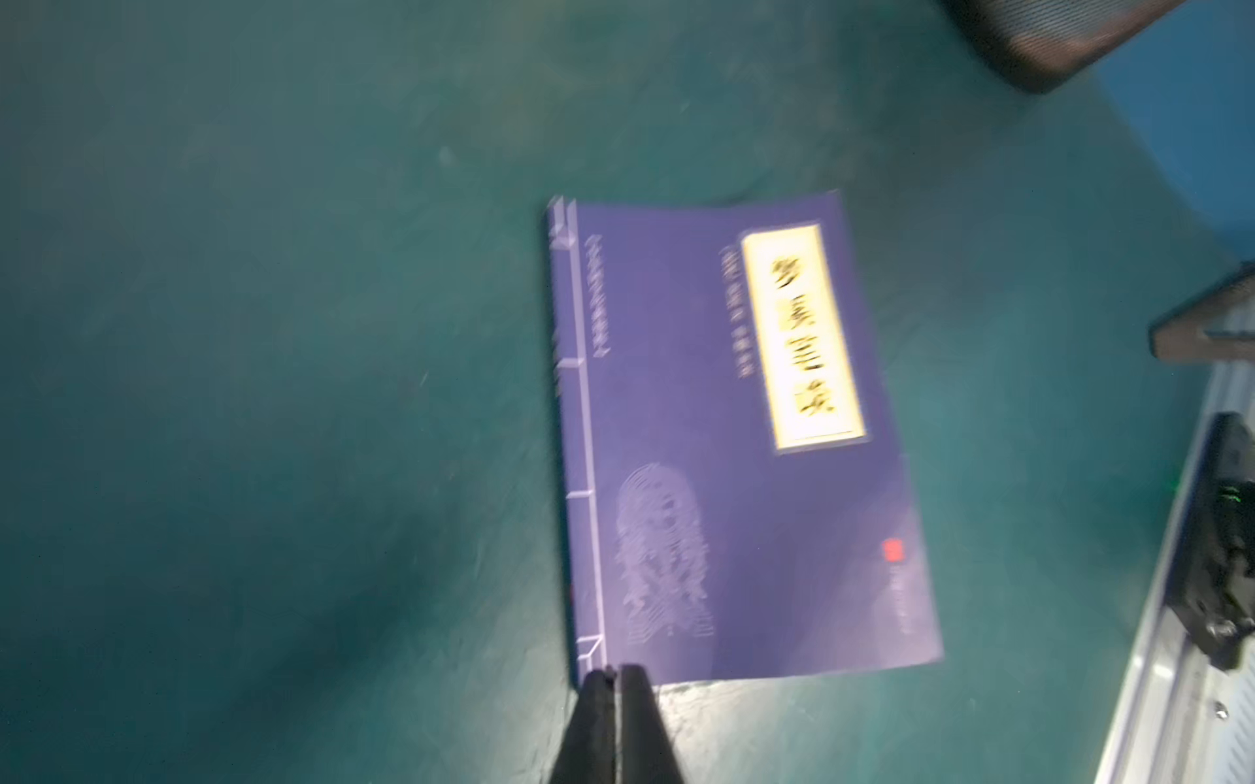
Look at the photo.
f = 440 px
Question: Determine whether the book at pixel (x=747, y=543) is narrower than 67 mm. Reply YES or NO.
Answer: NO.

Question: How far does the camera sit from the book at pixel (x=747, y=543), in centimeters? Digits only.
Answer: 16.6

